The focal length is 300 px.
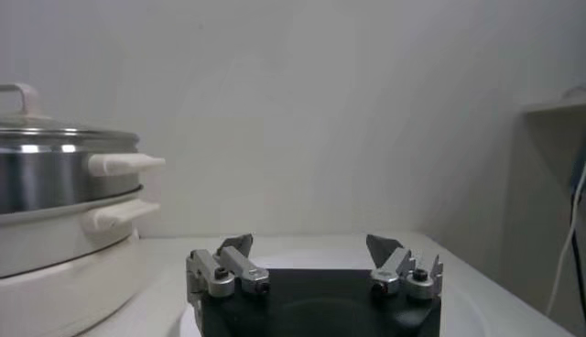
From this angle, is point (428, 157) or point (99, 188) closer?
point (99, 188)

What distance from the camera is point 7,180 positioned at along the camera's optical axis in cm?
26.2

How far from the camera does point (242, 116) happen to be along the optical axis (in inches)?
26.17

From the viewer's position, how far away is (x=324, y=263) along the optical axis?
50.9 cm

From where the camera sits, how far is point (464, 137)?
0.677m

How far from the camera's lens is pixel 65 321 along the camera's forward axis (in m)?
0.299

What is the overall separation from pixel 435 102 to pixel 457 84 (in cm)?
6.1

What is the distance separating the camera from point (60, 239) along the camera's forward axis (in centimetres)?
29.5

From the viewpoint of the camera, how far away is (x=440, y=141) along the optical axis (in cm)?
67.6

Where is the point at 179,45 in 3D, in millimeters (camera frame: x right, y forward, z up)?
(-253, 651, 273)

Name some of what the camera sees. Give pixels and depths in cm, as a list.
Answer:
- steamer [54, 173]: 28.7 cm

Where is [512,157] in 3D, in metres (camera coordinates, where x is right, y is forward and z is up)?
(0.492, 0.686, 0.032)

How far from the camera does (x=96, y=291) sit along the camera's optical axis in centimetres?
32.5

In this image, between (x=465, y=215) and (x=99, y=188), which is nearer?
(x=99, y=188)

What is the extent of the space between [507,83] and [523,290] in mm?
487

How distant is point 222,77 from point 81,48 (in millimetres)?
311

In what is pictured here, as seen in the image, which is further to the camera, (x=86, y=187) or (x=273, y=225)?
(x=273, y=225)

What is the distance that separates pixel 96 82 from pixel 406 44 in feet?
2.223
